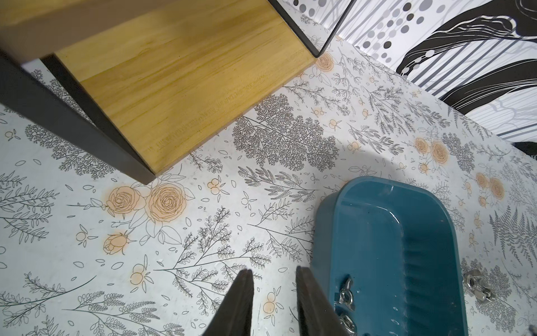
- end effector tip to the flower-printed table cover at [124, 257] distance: 17 cm.
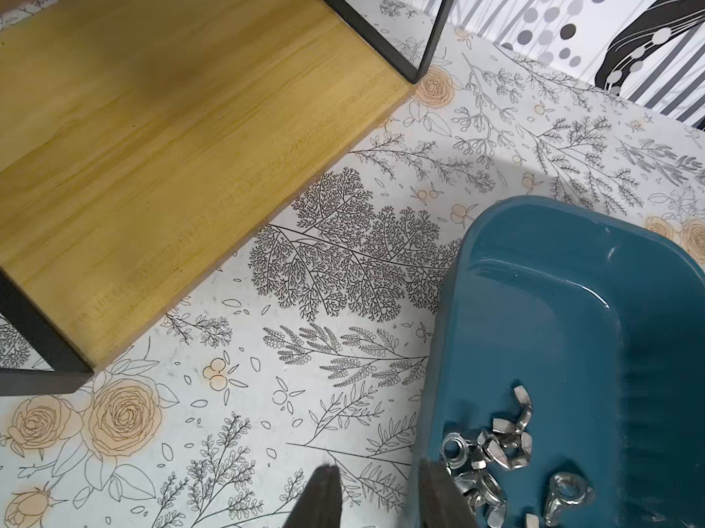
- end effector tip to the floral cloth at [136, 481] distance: 16 cm.
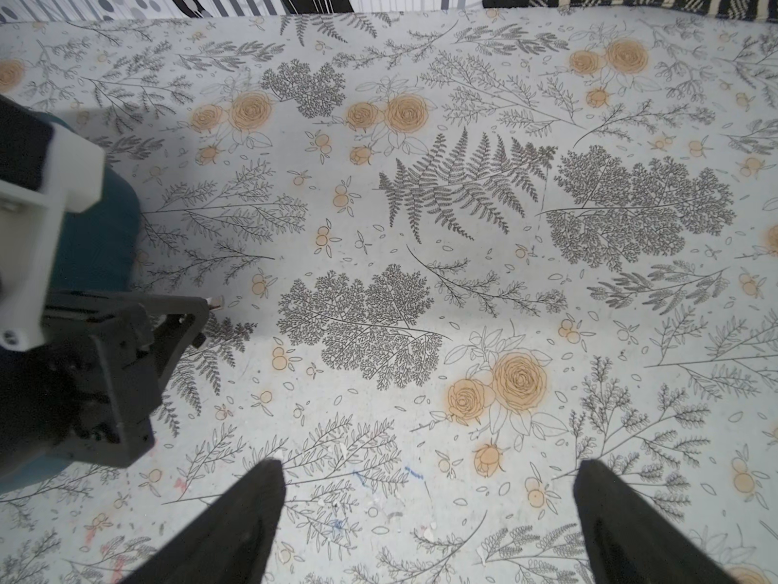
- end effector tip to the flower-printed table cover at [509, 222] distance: 21 cm.
